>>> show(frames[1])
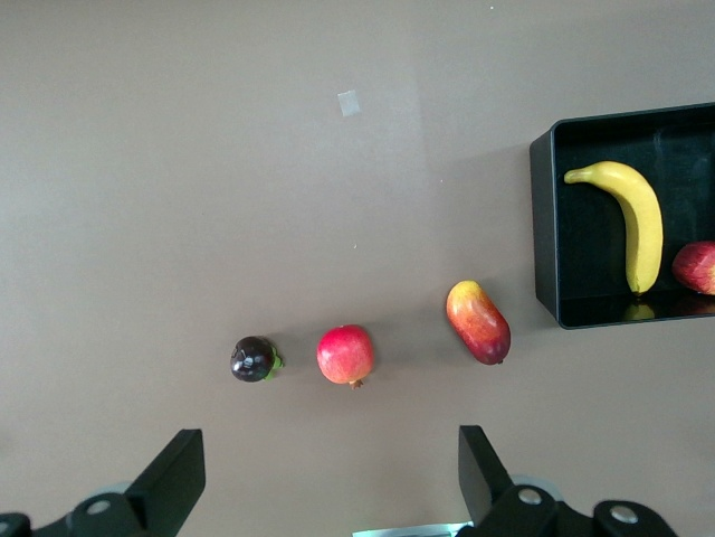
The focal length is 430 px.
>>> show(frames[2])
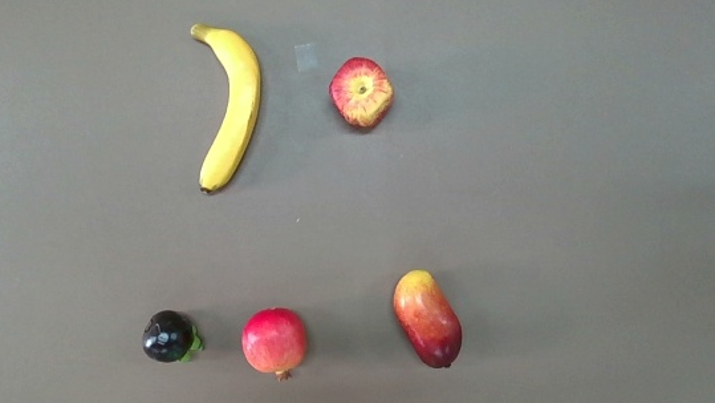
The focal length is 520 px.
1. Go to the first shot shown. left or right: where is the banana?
right
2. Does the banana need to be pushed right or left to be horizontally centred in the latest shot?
right
